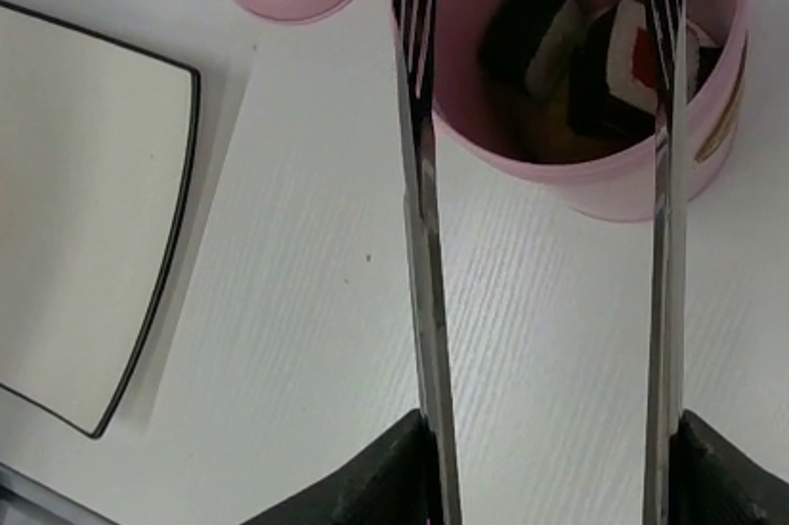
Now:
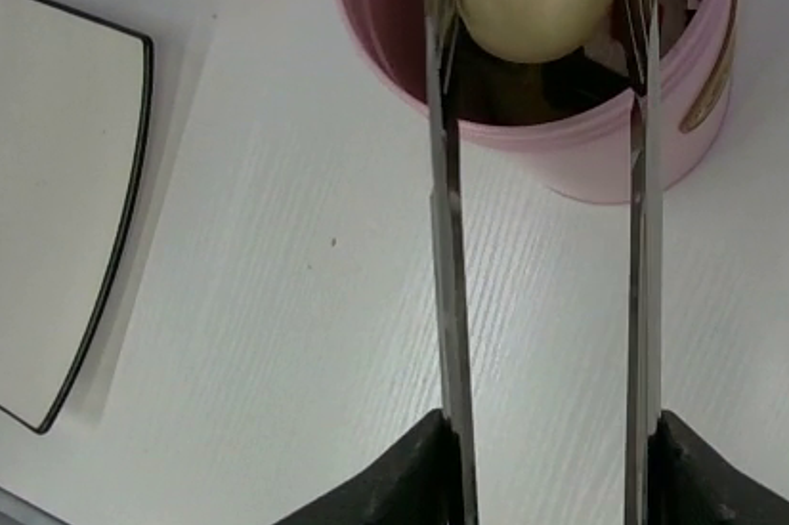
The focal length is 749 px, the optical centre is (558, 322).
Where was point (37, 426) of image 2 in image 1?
[91, 432]
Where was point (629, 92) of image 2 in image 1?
[655, 133]
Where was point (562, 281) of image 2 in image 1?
[583, 293]
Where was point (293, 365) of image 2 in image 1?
[331, 372]
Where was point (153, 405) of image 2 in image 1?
[198, 411]
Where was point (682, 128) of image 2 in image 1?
[698, 158]
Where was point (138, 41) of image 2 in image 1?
[186, 72]
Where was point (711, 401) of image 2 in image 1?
[722, 403]
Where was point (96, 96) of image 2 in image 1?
[146, 123]
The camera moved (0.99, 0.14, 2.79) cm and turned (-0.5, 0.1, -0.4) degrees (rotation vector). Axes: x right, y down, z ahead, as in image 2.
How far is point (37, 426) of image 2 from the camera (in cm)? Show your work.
Same point in image 1: (91, 432)
Lens distortion: small
With the camera's turn undone = (91, 432) rotated by (0.5, -0.1, 0.4) degrees = (89, 422)
Parallax in x = 89 - 37 = 52 px
Pixels from centre = 89 - 558 = -469 px
Depth = (focal length * move right - pixels from centre * move ahead) / parallax = (749 * 0.99 - (-469) * 2.79) / 52 = (741.51 - (-1308.51)) / 52 = 2050.02 / 52 = 39.4 cm
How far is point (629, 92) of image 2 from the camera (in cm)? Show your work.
Same point in image 1: (655, 133)
Lens distortion: small
With the camera's turn undone = (655, 133) rotated by (0.5, -0.1, 0.4) degrees = (655, 127)
Parallax in y = 127 - 92 = 35 px
Pixels from centre = 127 - 322 = -195 px
Depth = (focal length * move down - pixels from centre * move ahead) / parallax = (749 * 0.14 - (-195) * 2.79) / 35 = (104.86 - (-544.05)) / 35 = 648.91 / 35 = 18.5 cm
